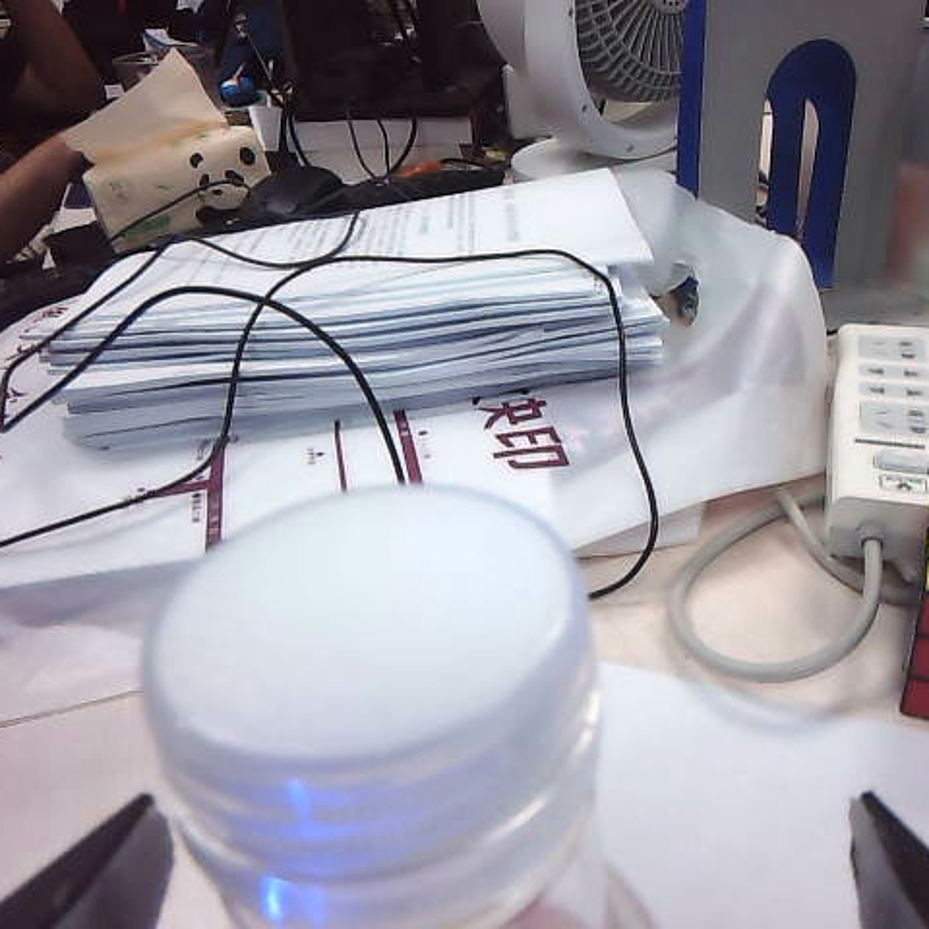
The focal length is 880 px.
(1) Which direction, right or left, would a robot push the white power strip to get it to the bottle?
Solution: Left.
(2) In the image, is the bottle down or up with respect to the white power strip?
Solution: Down.
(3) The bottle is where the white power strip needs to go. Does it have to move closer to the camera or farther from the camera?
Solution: Closer.
